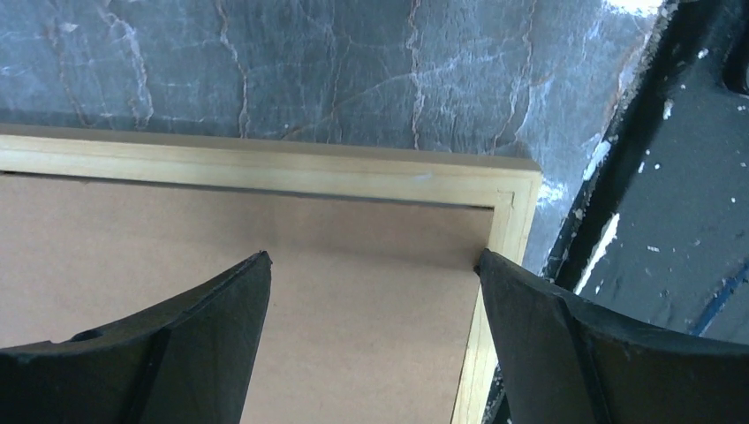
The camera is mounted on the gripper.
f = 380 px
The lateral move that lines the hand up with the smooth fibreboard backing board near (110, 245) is twelve centimetres to the left.
